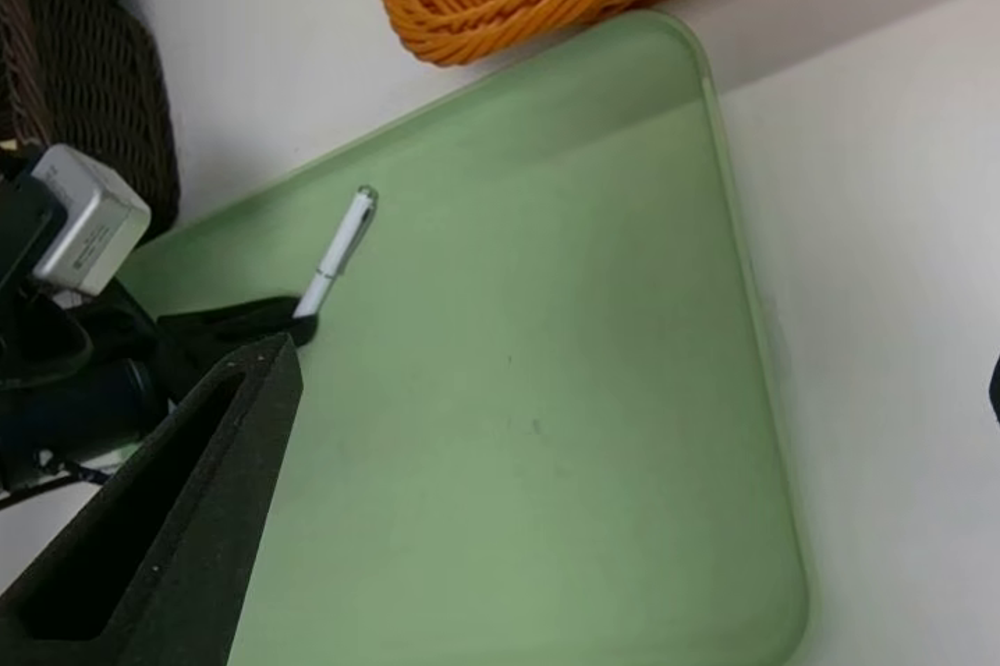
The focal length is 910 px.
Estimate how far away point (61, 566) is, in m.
0.080
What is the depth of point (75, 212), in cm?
33.3
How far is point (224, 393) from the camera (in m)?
0.105
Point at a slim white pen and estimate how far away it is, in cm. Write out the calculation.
Location: (362, 211)
Opposite edges: (306, 316), (372, 189)
Apparent span = √((372 − 306)² + (316 − 189)²) = 143 px
Real span ≈ 7.3 cm
Depth = focal length × real span / apparent span = 910 × 7.3 / 143 = 46.5 cm
